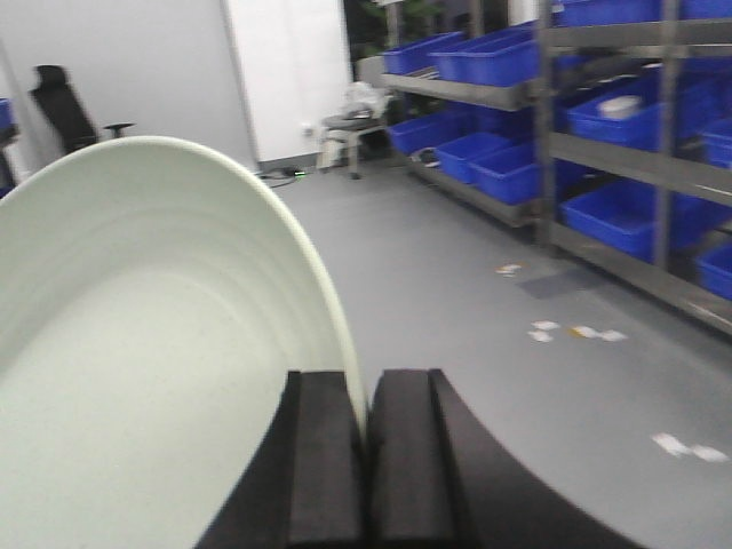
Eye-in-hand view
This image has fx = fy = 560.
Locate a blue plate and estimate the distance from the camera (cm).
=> Blue plate not found.
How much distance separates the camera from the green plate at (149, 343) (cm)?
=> 18.1
